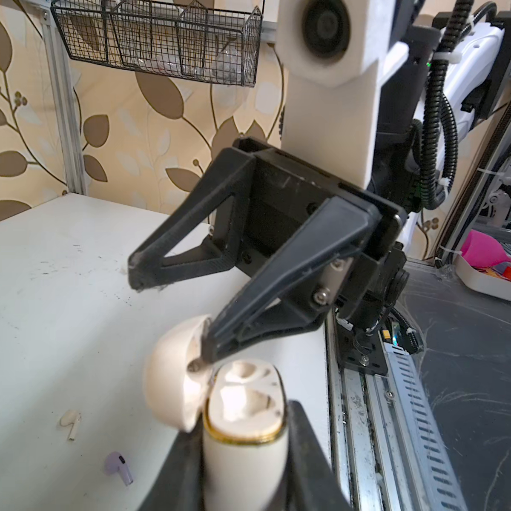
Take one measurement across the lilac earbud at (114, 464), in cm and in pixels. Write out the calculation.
Physical span ≈ 3.0 cm
Edges: (105, 458), (132, 475)
Apparent span = √((132 - 105)² + (475 - 458)²) = 32 px
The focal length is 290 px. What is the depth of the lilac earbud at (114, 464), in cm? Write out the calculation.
Distance = focal length · physical span / apparent span = 290 · 3.0 / 32 = 27.2 cm
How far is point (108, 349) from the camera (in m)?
0.38
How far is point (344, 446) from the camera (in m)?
0.31
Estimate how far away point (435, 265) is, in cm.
69.8
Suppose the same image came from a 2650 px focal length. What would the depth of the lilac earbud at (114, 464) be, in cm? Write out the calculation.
Distance = focal length · physical span / apparent span = 2650 · 3.0 / 32 = 248.4 cm
